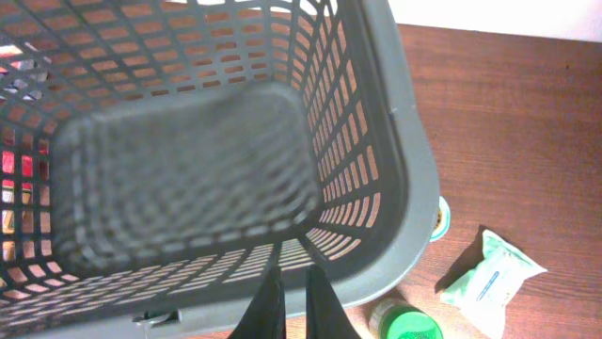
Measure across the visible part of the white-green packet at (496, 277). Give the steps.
Actual span ~ 12.0 cm
Opposite edges: (468, 320), (516, 248)
Apparent span = sqrt((516 - 468)**2 + (320 - 248)**2) = 87 px
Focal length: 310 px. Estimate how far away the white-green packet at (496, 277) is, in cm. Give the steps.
Distance = focal length * actual span / apparent span = 310 * 12.0 / 87 = 42.8 cm
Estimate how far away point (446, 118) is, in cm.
48.4
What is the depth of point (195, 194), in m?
0.413
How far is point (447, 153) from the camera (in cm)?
47.1
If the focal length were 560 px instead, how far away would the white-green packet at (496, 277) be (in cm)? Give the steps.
Distance = focal length * actual span / apparent span = 560 * 12.0 / 87 = 77.2 cm
